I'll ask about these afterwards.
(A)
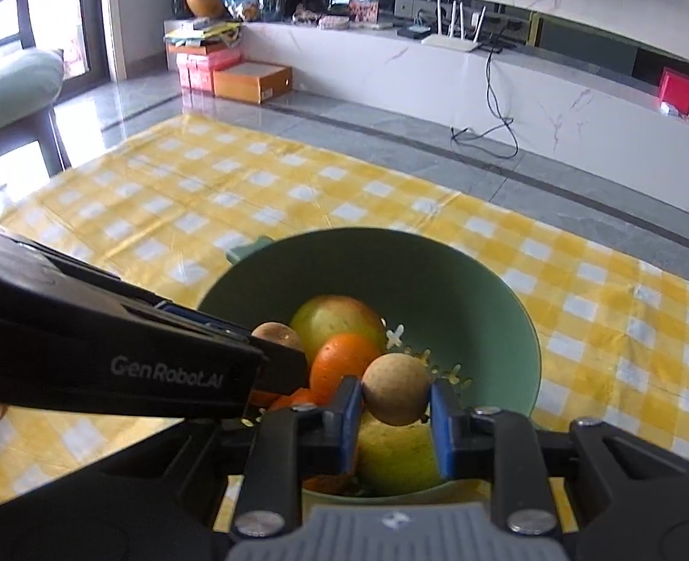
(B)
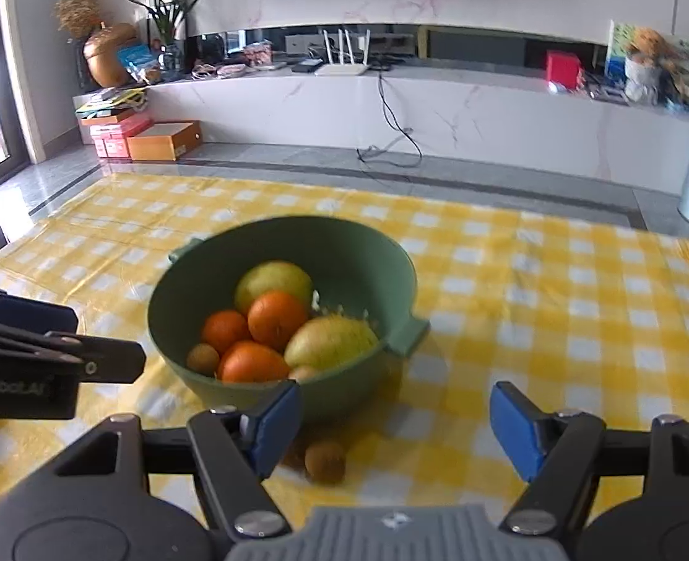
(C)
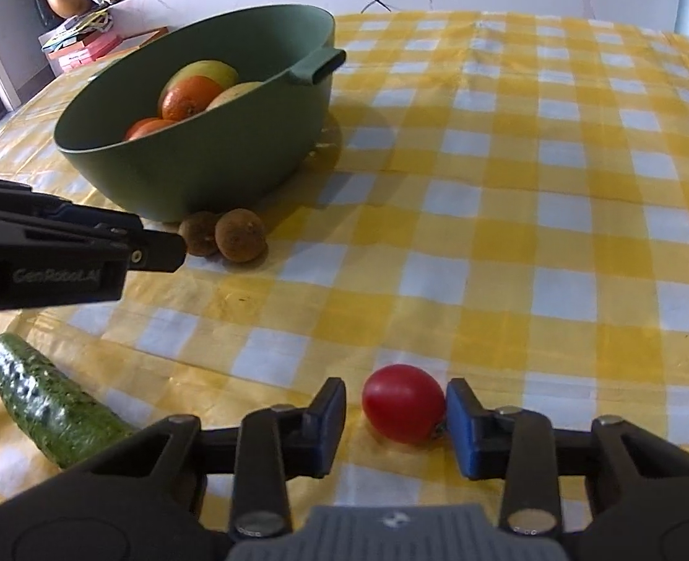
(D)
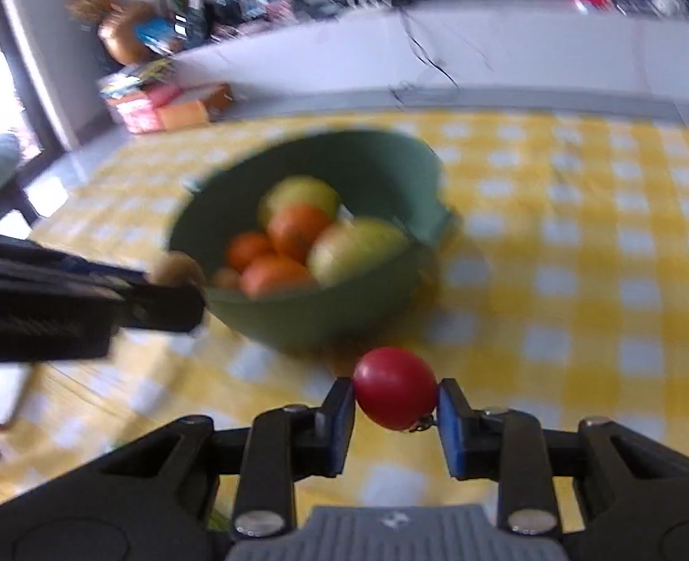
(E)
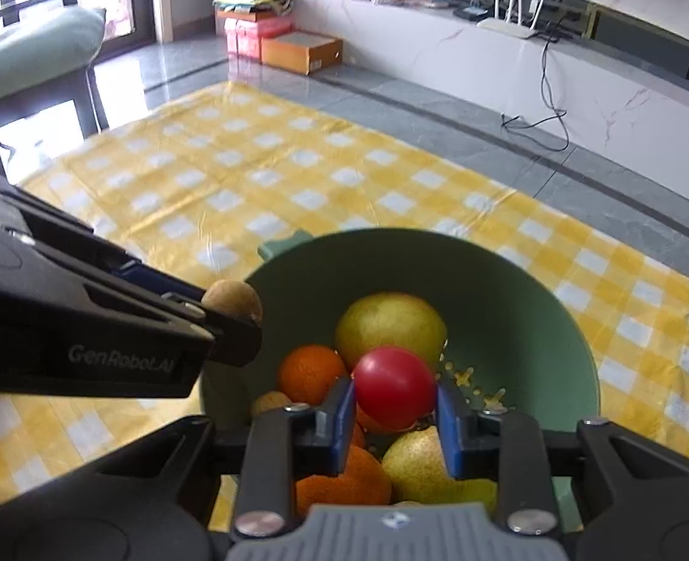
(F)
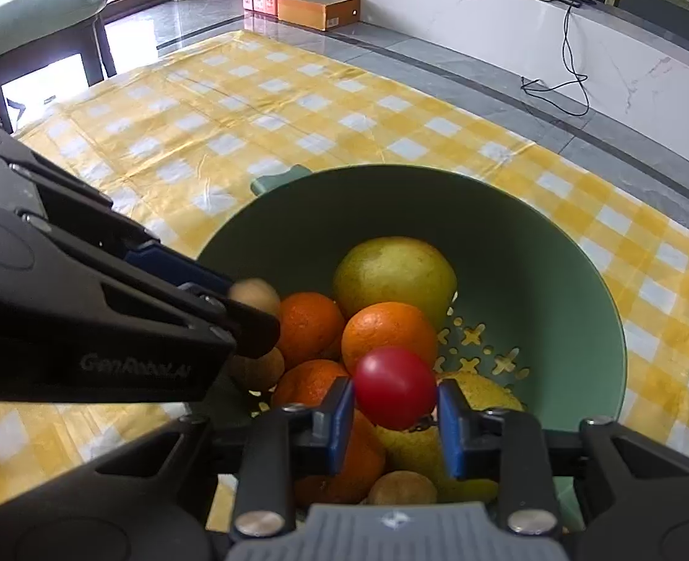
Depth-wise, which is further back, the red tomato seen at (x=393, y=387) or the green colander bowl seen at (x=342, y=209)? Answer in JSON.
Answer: {"value": "green colander bowl"}
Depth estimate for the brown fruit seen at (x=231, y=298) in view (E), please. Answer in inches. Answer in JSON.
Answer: {"value_in": 7.3}
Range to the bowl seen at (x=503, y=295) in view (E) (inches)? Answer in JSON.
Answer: {"value_in": 10.6}
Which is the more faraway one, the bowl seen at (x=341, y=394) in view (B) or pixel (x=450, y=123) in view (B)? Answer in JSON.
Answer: {"value": "pixel (x=450, y=123) in view (B)"}
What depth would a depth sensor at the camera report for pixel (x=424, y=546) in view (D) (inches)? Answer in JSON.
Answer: {"value_in": 2.0}
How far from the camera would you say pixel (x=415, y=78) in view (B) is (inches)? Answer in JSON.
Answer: {"value_in": 62.6}
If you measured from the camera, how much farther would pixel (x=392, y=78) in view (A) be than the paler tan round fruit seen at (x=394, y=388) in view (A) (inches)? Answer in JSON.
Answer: {"value_in": 60.6}
